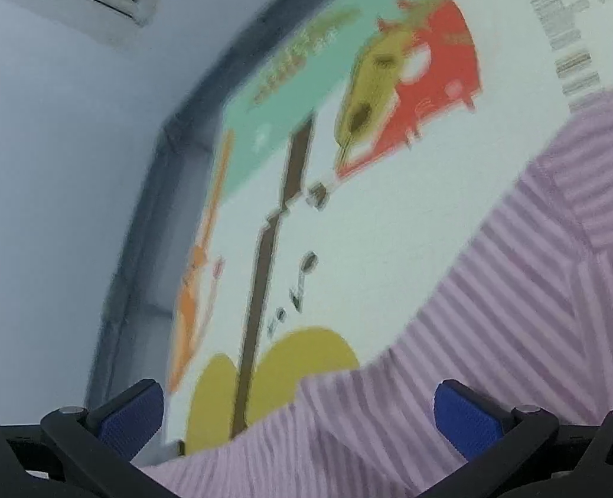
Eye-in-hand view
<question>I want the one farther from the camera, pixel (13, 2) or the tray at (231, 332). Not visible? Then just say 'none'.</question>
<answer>none</answer>
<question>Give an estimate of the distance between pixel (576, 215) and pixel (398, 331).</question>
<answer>9.6 cm</answer>
